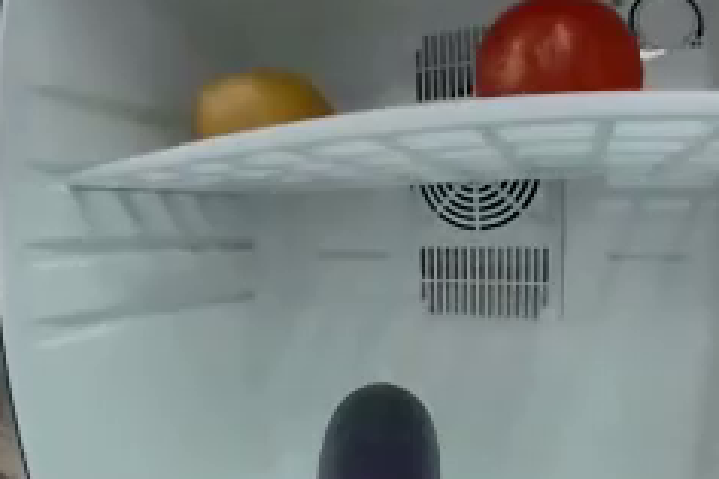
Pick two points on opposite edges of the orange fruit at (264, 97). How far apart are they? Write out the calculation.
Real span: about 6.8 cm
Endpoints: (196, 111), (315, 87)
Span in pixels = sqrt((315 - 196)^2 + (111 - 87)^2) = 121 px
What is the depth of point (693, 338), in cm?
25.1
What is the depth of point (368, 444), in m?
0.123
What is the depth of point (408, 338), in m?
0.331
